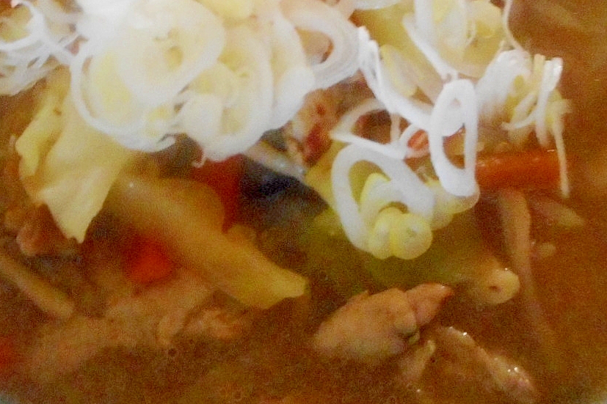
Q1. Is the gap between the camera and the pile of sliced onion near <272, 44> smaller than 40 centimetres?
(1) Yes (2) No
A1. (1) Yes

